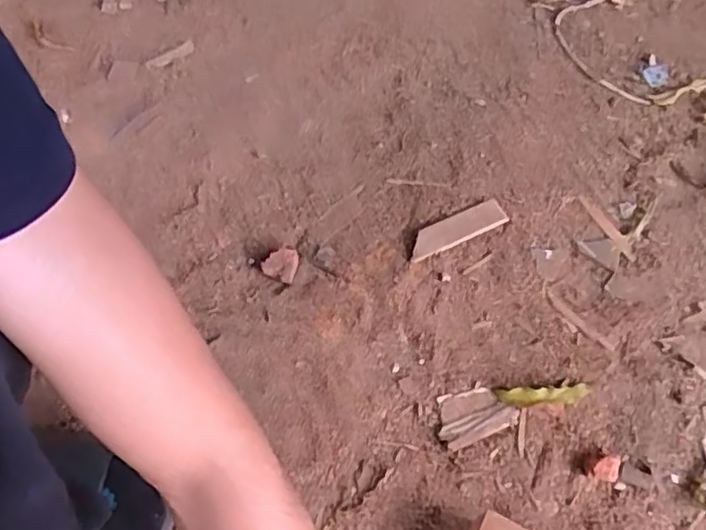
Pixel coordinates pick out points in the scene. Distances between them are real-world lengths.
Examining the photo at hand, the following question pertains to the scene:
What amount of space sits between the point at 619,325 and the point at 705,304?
10.8cm

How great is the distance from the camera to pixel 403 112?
34.63 inches

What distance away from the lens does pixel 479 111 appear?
2.929ft

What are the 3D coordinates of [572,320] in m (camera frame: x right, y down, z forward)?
(0.253, 0.064, 0.738)

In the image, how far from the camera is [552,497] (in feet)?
2.071

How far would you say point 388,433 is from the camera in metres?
0.655

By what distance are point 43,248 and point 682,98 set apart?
925mm

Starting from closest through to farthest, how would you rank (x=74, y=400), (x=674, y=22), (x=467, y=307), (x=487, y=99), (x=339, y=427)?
1. (x=74, y=400)
2. (x=339, y=427)
3. (x=467, y=307)
4. (x=487, y=99)
5. (x=674, y=22)

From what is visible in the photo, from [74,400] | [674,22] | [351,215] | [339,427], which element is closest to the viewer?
[74,400]

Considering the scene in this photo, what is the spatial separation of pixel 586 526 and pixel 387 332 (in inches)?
10.84

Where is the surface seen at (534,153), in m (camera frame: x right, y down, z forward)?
(0.240, -0.148, 0.847)

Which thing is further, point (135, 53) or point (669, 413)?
point (135, 53)

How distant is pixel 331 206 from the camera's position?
0.817m

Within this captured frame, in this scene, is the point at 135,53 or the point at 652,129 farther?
the point at 135,53

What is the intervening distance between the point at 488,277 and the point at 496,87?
0.312 metres

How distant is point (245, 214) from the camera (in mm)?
800

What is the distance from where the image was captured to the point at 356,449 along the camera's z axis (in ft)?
2.108

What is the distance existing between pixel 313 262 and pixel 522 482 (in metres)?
0.334

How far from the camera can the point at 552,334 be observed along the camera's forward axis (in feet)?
2.375

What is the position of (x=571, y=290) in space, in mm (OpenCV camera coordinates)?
(260, 30, 762)

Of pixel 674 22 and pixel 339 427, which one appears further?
pixel 674 22

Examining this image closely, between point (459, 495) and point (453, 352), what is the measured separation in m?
0.152

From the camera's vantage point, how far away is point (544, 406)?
2.191 feet
